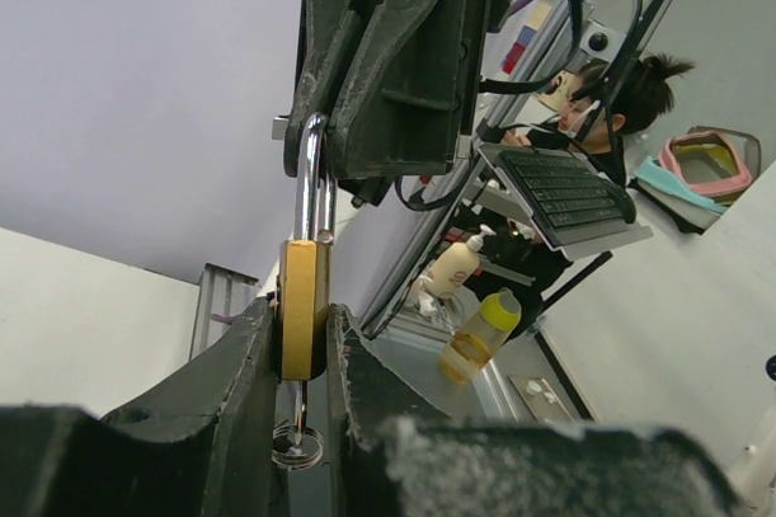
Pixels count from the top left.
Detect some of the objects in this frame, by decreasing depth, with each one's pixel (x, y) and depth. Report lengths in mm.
- white pump bottle: [460, 261], 1201 mm
- yellow plastic bottle: [485, 332], 928 mm
- black keyboard: [569, 202], 770 mm

